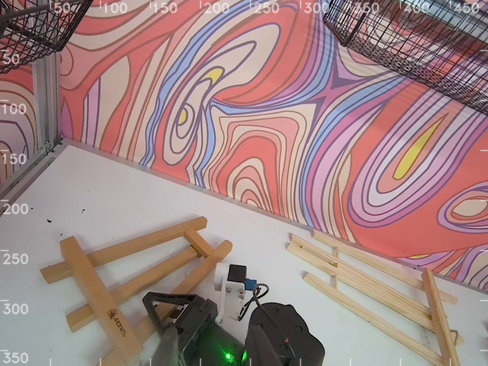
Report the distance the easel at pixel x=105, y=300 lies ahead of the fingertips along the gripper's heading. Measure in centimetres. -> Counting only the direction the gripper points, the easel at pixel x=105, y=300 is ahead of the jaw tips by 19.8 cm.
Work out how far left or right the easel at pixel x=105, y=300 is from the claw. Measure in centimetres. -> Compared with the fingertips, the easel at pixel x=105, y=300 sits off to the side by 13.9 cm to the left.
